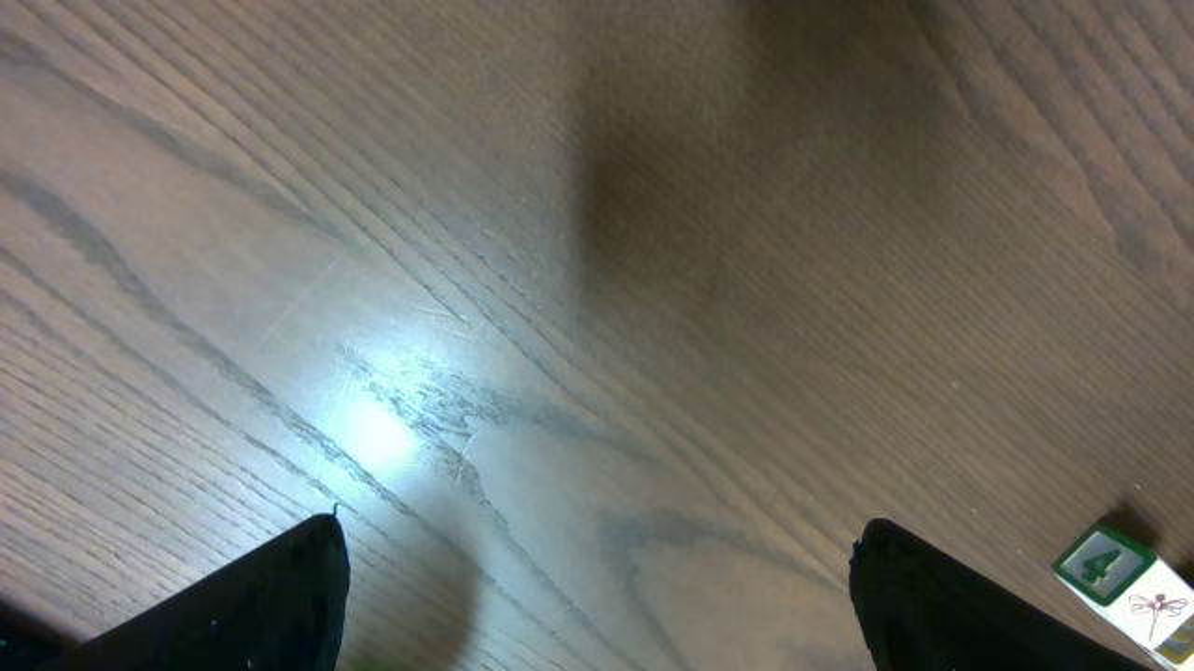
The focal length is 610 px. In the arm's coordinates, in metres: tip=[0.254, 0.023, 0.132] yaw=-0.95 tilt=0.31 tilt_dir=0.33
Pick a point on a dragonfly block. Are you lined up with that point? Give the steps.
Dragonfly block: at (1122, 578)
Where the gripper would land: (565, 365)
Error right in the picture: about 0.223 m
Error up in the picture: about -0.085 m
Picture right, in the arm's axes = (cos(yaw), sin(yaw)) = (cos(-0.95), sin(-0.95)) = (0.582, -0.813)
Picture up, in the arm's axes = (-sin(yaw), cos(yaw)) = (0.813, 0.582)
Move = error right * picture right + error up * picture up = 0.223 * (0.582, -0.813) + (-0.085) * (0.813, 0.582) = (0.061, -0.231) m
Goal = tip + move = (0.254, 0.023) + (0.061, -0.231) = (0.315, -0.208) m
Distance to move = sqrt(0.061^2 + (-0.231)^2) = 0.239 m
Lined up (within 0.02 m)? 0.239 >= 0.02, so no
